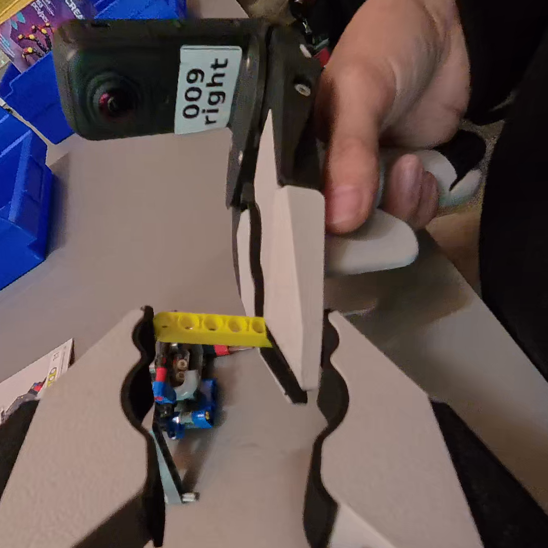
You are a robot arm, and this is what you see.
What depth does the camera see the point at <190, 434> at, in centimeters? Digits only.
22.8

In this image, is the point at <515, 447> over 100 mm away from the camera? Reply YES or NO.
YES

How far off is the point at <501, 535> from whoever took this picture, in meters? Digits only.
0.062

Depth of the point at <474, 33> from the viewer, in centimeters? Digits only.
20.5

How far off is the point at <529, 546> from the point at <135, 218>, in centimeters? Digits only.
39.8

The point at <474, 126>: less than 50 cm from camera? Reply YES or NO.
YES

